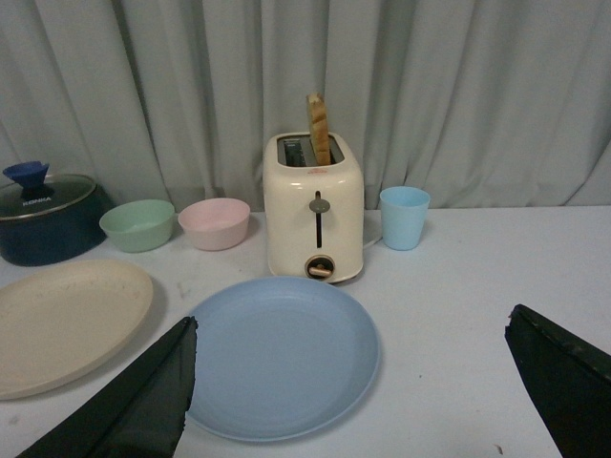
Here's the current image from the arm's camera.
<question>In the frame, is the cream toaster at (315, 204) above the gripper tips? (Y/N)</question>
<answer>Y</answer>
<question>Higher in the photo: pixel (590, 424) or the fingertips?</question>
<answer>the fingertips</answer>
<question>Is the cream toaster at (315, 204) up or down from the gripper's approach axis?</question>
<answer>down</answer>
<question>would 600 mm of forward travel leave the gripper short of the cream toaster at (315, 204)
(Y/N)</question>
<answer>N</answer>
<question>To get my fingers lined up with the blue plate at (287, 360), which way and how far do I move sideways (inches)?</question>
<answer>1.1 in left</answer>
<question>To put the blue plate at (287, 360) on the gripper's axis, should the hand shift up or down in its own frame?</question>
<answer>down</answer>
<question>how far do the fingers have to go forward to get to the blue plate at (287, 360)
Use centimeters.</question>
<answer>approximately 21.2 cm</answer>
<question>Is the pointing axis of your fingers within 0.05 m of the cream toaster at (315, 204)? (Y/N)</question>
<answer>N</answer>
